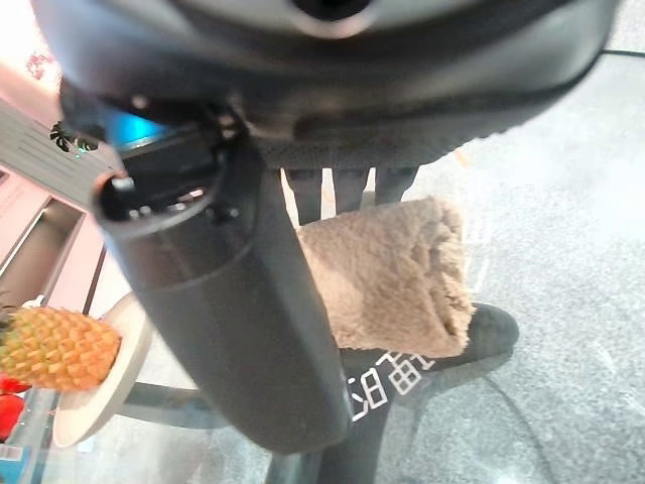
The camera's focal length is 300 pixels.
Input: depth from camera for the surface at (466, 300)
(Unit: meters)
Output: 0.117 meters.
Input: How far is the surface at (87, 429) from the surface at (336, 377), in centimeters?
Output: 35.2 centimeters.
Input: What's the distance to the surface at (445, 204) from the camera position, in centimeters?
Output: 11.8 centimeters.
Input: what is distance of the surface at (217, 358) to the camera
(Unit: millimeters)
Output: 63 millimeters.
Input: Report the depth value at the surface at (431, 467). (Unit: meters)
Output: 0.448 meters.
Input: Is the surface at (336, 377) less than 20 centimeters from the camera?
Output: Yes.
